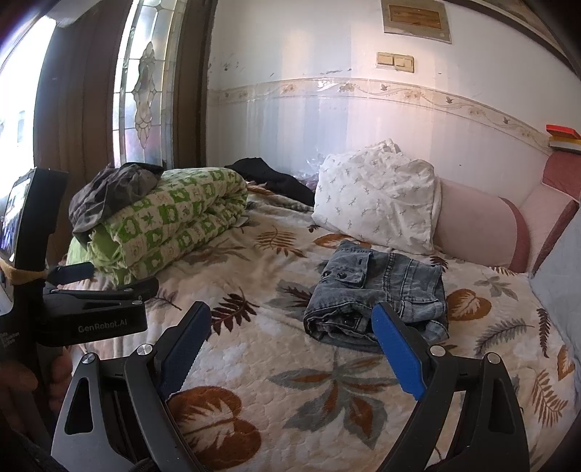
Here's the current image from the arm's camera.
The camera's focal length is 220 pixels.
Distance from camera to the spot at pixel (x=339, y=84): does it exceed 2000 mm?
no
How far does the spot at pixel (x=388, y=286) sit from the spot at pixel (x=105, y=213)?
Estimated: 481 mm.
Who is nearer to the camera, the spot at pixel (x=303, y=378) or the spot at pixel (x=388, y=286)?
It's the spot at pixel (x=303, y=378).
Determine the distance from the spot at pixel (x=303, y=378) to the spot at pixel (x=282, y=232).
roughly 431 mm
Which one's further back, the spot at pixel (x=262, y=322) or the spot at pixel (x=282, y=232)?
It's the spot at pixel (x=282, y=232).
